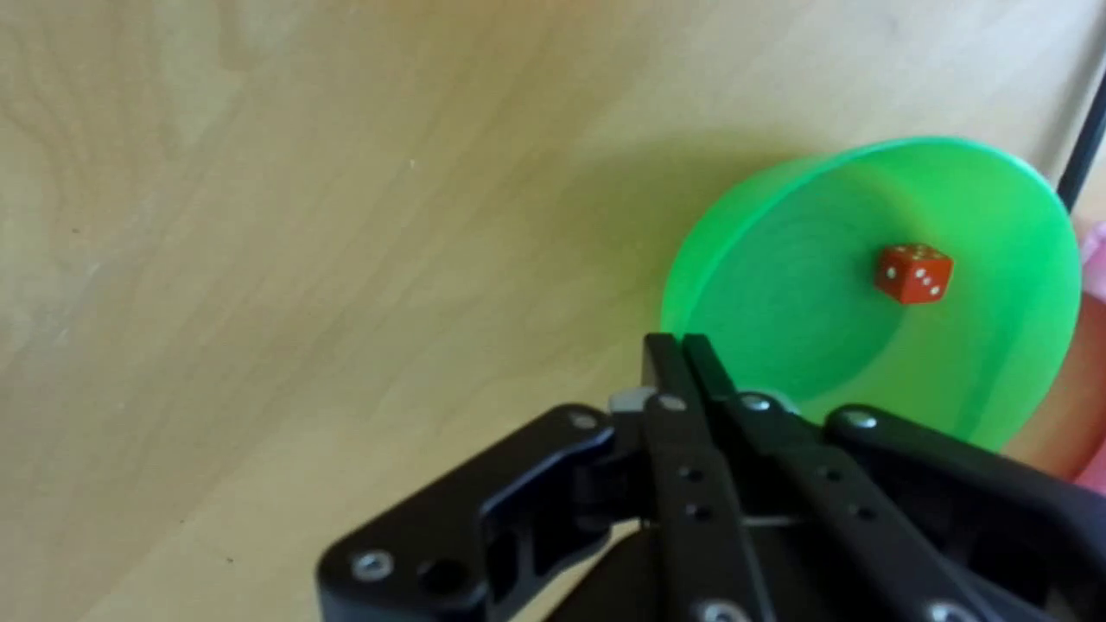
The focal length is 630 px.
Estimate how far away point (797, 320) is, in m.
0.21
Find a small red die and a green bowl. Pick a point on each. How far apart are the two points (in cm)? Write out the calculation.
Small red die: at (916, 266), depth ≈ 19.1 cm
Green bowl: at (950, 361), depth ≈ 20.1 cm
Gap across the image ≈ 3.4 cm
Depth gap = 20.1 - 19.1 = 1.0 cm
Total distance = sqrt(gap across the image^2 + depth gap^2) = sqrt(3.4^2 + 1.0^2) = 3.5 cm
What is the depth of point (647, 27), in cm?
18.4
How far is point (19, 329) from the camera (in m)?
0.21
